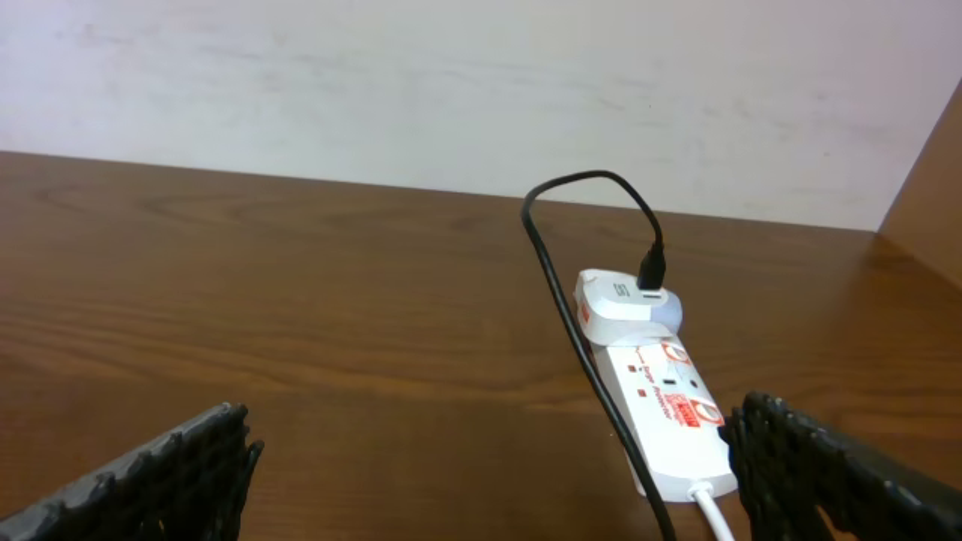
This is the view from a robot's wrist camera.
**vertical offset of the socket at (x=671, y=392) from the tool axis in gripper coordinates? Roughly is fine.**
Down: 0.13 meters.

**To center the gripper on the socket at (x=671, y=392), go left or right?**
Right.

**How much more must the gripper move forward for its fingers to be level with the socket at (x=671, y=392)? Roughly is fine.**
0.18 meters.

